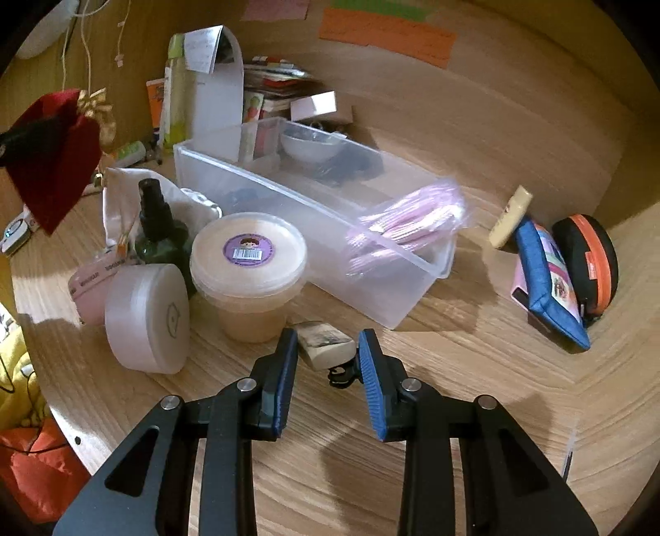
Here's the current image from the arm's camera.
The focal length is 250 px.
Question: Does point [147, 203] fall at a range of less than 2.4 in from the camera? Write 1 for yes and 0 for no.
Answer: 0

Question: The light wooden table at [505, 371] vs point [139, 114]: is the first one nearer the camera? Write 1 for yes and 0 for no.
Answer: 1

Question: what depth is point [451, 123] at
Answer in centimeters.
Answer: 29.1 cm

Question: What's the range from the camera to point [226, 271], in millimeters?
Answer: 122 mm

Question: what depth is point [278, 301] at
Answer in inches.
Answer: 5.0 in

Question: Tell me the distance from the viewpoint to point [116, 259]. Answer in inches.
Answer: 4.7 in

